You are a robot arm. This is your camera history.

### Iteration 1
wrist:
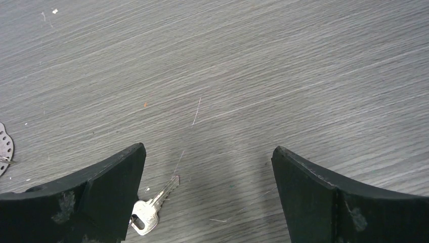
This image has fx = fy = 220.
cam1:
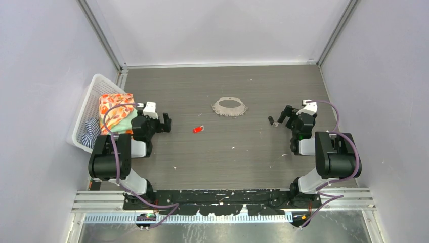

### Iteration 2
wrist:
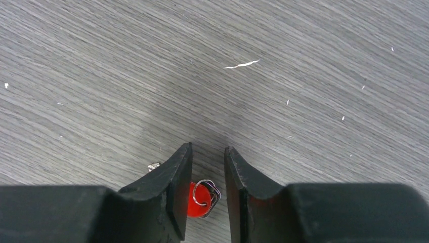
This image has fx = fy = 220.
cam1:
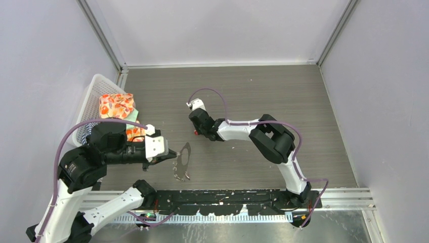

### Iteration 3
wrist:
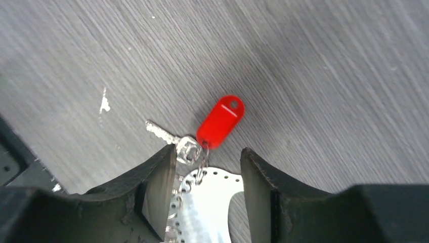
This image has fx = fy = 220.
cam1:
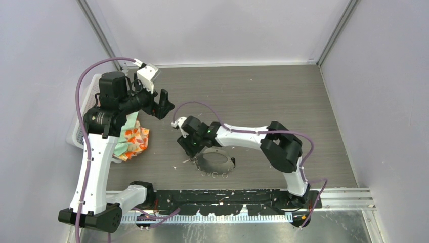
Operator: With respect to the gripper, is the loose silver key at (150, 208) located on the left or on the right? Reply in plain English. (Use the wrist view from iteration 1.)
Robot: The side of the gripper that the loose silver key at (150, 208) is on is the left.
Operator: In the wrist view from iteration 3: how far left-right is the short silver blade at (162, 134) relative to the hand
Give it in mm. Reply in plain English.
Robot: The off-center distance of the short silver blade at (162, 134) from the gripper centerline is 38mm to the left.
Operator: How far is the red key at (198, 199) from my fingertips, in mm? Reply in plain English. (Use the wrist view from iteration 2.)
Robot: Straight-line range from the fingertips to the red key at (198, 199): 32mm.
